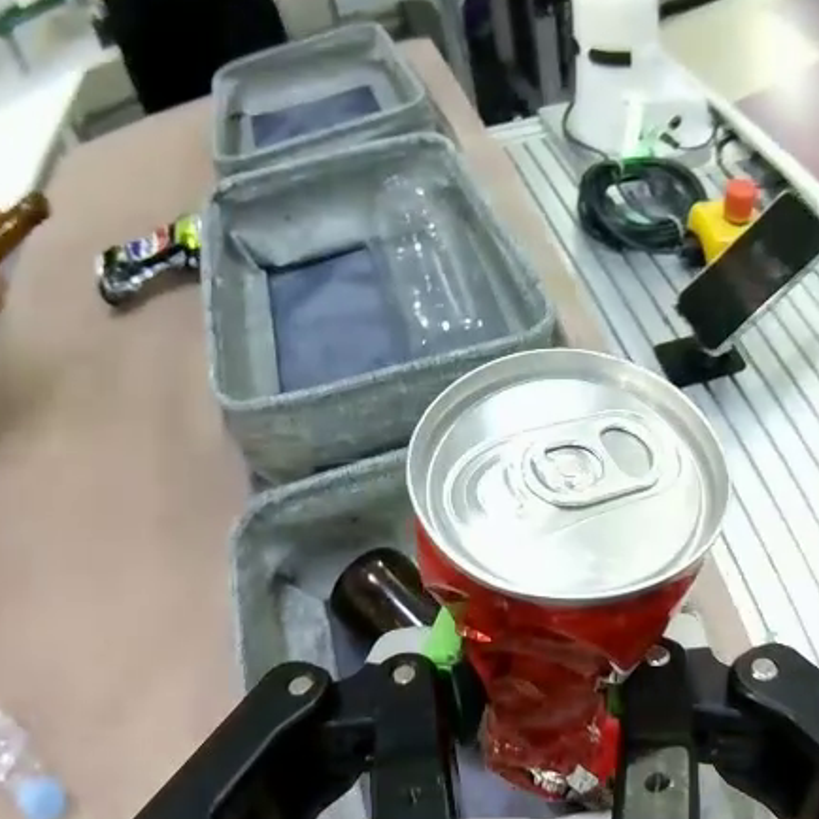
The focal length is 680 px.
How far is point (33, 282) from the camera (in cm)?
70.7
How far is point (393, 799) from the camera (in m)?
0.085
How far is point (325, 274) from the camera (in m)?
0.601
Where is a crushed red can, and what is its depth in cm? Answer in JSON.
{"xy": [568, 484], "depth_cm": 10.3}
